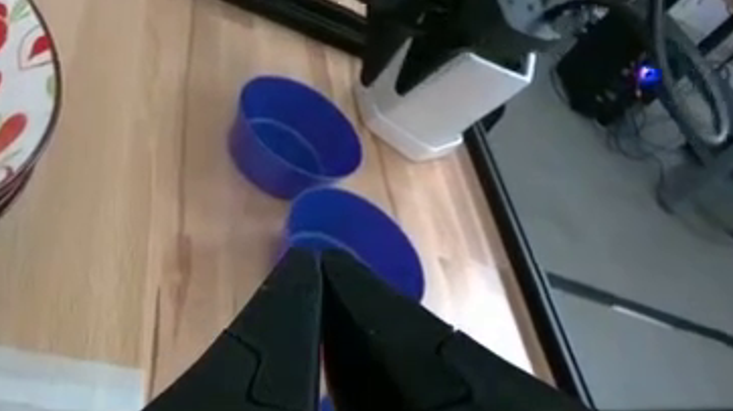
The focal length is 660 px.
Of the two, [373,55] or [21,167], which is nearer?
[21,167]

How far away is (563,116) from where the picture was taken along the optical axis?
3756 millimetres

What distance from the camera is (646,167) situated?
3916mm

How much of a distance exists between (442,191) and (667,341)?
238.9 cm

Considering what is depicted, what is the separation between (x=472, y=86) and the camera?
0.65 meters

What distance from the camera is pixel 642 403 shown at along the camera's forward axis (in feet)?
7.85

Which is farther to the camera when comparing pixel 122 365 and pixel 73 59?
pixel 73 59

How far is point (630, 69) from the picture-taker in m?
3.74

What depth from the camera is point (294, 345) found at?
7.2cm

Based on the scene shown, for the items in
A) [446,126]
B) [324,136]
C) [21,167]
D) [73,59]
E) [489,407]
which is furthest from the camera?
[446,126]

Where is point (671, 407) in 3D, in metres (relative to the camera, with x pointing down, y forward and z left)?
(0.696, 2.472, -1.035)

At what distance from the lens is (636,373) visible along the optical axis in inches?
98.25

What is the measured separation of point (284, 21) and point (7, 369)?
2.010ft

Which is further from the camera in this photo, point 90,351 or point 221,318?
point 221,318

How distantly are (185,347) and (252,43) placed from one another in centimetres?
38.0

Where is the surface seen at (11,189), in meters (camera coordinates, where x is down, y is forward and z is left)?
(-0.004, 0.159, 0.092)

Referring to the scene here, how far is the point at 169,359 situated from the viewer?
1.303 feet

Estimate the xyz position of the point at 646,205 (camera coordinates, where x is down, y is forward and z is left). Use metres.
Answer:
(-0.006, 3.572, -1.399)

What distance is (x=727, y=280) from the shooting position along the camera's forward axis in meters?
3.50

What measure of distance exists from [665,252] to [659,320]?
0.59 meters

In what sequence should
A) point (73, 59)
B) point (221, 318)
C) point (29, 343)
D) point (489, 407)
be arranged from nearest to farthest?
1. point (489, 407)
2. point (29, 343)
3. point (73, 59)
4. point (221, 318)

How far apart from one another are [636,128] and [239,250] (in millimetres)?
3765

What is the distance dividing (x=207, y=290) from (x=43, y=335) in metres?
0.24
